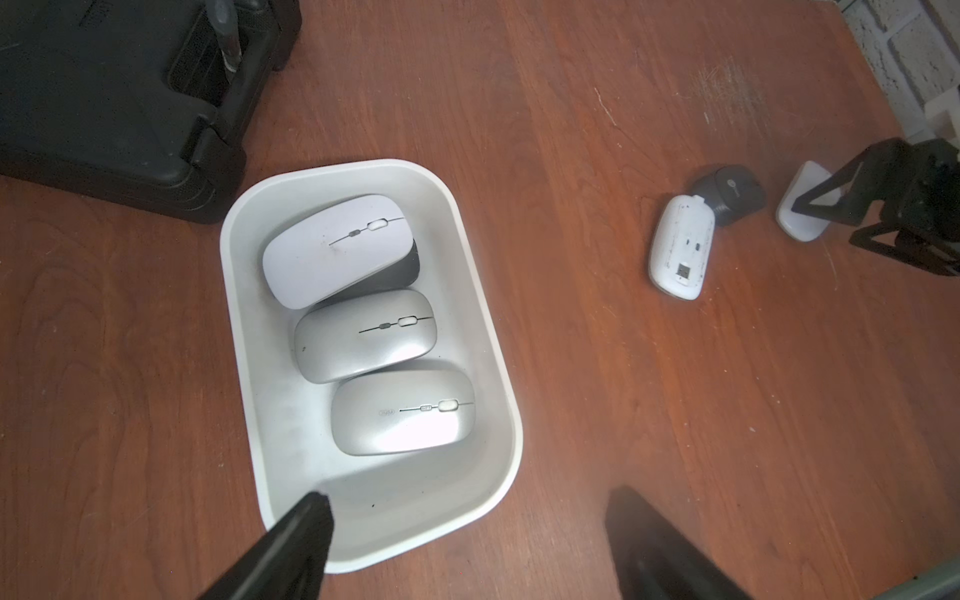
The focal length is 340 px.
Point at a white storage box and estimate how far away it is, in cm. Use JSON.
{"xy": [236, 291], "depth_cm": 21.4}
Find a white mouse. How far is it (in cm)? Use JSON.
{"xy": [803, 227], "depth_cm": 39.3}
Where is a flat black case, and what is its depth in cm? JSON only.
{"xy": [104, 94], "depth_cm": 23.2}
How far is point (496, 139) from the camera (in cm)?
36.3
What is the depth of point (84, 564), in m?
0.222
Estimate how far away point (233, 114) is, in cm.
26.4
